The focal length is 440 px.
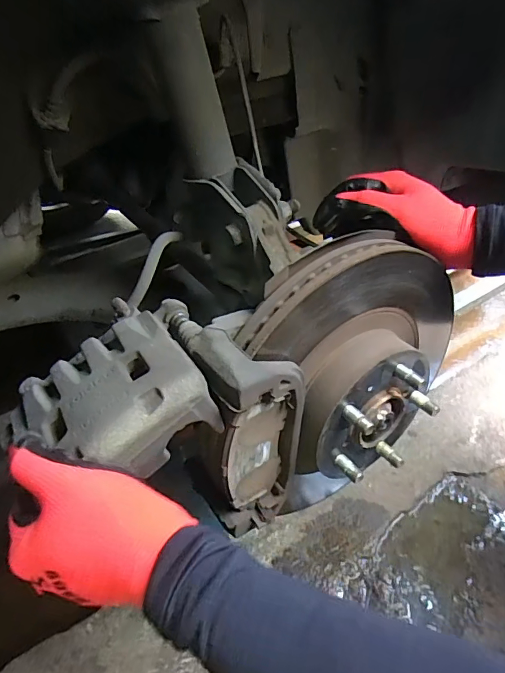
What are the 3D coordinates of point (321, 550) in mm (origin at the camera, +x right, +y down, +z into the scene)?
(98, 303, 650)

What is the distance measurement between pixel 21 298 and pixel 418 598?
645 mm

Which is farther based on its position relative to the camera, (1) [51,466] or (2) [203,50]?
(2) [203,50]

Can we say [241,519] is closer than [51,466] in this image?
No

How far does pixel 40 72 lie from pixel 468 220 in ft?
1.385

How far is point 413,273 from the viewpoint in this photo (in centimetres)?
37.9

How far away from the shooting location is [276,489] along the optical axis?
396 mm

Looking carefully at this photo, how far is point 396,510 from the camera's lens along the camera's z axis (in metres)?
0.696

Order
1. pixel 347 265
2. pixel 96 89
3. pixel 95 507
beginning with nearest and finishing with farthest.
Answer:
pixel 95 507
pixel 347 265
pixel 96 89

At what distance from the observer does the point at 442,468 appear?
2.427 feet

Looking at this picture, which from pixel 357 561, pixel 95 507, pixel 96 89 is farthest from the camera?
pixel 357 561

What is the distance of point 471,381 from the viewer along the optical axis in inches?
33.88

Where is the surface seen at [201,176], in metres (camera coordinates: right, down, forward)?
(-0.048, -0.150, 0.398)

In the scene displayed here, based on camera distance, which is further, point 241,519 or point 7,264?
point 7,264

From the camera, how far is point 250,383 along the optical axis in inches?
11.75

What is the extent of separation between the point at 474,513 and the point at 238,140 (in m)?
0.641

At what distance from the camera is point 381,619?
9.54 inches

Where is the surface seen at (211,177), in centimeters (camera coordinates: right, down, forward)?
(-3.7, -14.7, 39.2)

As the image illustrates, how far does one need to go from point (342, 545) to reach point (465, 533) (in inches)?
7.05

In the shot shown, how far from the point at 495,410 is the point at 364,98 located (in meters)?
0.581

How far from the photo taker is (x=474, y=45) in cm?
49.3

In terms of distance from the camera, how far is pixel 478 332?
1082mm

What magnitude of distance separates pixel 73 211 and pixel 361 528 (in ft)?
3.777
